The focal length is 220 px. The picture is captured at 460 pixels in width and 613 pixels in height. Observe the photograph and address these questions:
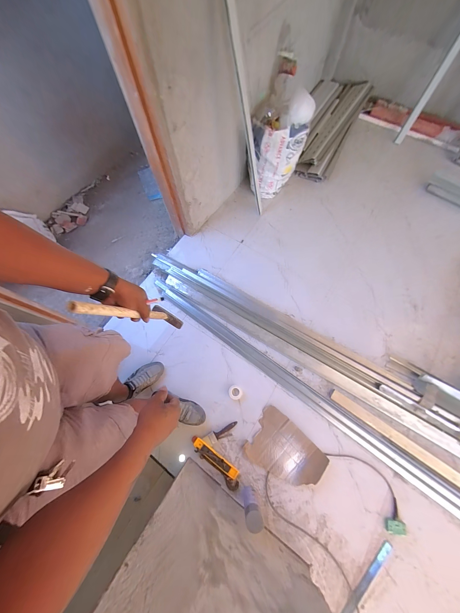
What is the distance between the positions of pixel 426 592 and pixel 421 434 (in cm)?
53.8

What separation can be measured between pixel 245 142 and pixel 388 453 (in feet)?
5.508

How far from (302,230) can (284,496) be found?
140.6 centimetres

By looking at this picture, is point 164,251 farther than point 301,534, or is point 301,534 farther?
point 164,251

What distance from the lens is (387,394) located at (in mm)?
1056

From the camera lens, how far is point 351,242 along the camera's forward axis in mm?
1398

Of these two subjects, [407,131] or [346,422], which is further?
[407,131]

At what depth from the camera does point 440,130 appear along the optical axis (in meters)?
1.647

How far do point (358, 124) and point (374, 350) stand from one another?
5.444 ft

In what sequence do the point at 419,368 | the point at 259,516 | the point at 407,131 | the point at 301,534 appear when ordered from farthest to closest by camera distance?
1. the point at 407,131
2. the point at 419,368
3. the point at 301,534
4. the point at 259,516

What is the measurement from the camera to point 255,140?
1.162m

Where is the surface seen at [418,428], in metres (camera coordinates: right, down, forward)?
(0.845, 0.553, 1.023)

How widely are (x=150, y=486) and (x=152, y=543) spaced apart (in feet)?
2.069

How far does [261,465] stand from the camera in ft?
3.238

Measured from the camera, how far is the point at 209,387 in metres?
1.102

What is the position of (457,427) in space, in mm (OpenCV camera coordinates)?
(991, 530, 995)

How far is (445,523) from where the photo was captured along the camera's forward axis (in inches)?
36.45

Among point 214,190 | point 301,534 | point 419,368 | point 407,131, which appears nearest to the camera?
point 301,534

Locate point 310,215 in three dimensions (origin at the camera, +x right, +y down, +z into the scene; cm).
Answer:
(52.3, -60.2, 146.5)

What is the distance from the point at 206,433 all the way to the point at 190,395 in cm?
18.3

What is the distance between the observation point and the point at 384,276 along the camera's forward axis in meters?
1.297

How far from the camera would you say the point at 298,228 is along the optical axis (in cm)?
144.0

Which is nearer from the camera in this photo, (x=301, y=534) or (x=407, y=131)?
(x=301, y=534)
